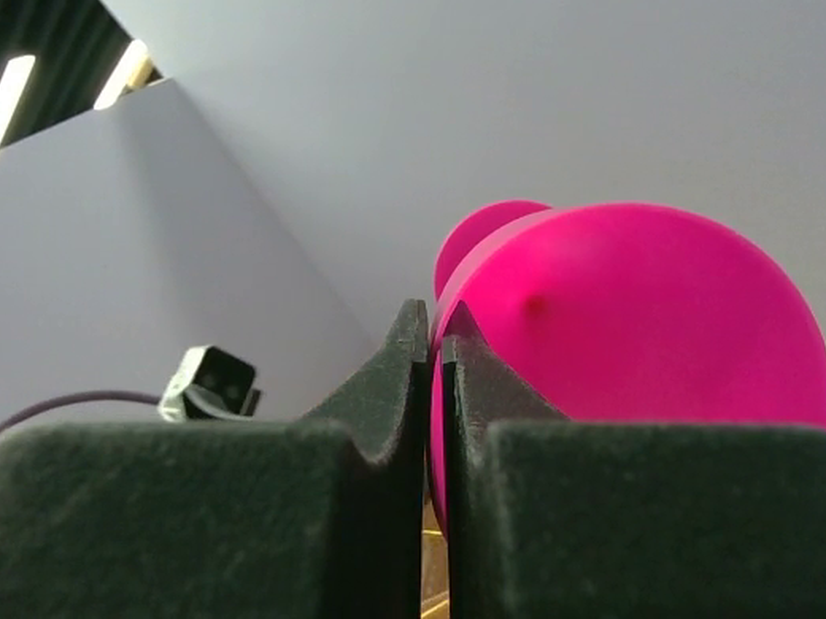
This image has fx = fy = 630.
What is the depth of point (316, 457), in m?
0.04
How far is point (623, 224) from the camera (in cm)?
15.6
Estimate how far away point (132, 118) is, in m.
1.03
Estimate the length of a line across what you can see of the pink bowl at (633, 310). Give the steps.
Actual size: about 8.4 cm
Opposite edges: (439, 305), (814, 319)
Size in pixels = sqrt((814 - 439)^2 + (319 - 305)^2) = 375 px
